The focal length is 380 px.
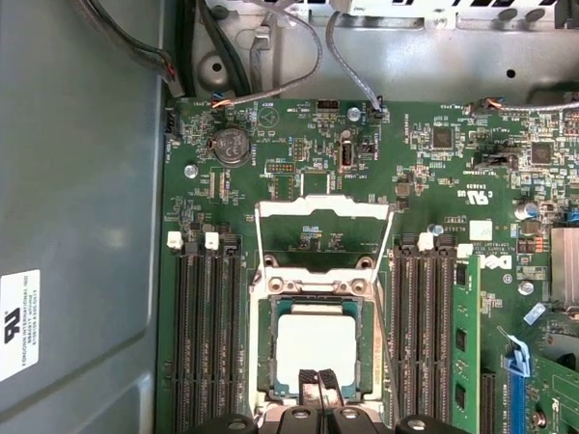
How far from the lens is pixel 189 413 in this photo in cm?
21.4

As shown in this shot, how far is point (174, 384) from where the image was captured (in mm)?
214

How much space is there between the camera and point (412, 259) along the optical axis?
0.698 feet

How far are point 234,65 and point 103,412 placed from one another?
20.4cm

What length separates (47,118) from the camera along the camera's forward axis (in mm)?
126

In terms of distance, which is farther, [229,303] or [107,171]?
[229,303]

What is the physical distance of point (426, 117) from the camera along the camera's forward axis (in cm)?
22.3

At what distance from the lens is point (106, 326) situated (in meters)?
0.166

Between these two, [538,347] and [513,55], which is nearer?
[538,347]

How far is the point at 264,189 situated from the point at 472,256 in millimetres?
118

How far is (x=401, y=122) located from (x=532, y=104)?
8.8 cm

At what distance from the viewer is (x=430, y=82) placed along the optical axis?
239 mm

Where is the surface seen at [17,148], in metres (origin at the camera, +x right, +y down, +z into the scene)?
(-0.080, -0.020, 0.113)

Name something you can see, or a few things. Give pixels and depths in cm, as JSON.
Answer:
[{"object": "white sticker", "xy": [17, 324], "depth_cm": 11.3}, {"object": "grey case wall", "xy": [72, 184], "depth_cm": 14.0}, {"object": "small white tag", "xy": [481, 230], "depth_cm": 21.8}, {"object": "motherboard", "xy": [304, 146], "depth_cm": 22.4}]

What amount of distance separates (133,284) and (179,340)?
0.046 metres

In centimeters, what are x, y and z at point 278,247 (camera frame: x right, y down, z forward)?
(-0.6, 1.8, 22.0)

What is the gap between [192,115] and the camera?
22.7 cm

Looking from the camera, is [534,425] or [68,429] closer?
[68,429]
